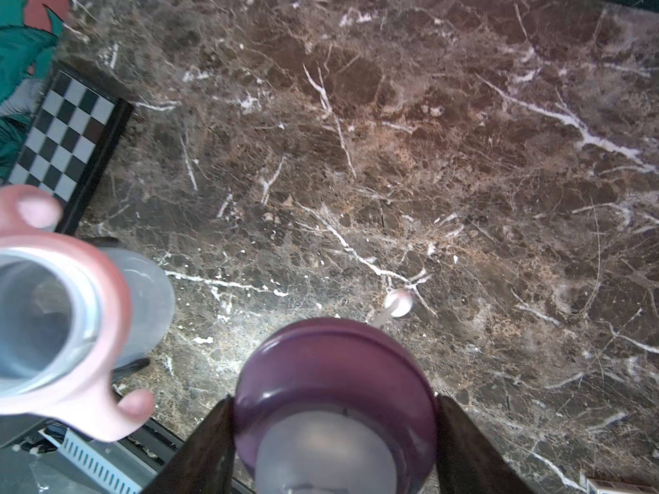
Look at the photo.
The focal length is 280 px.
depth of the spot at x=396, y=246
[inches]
14.0 inches

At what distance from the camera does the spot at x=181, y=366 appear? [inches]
16.0 inches

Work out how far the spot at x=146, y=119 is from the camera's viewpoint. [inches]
17.6 inches

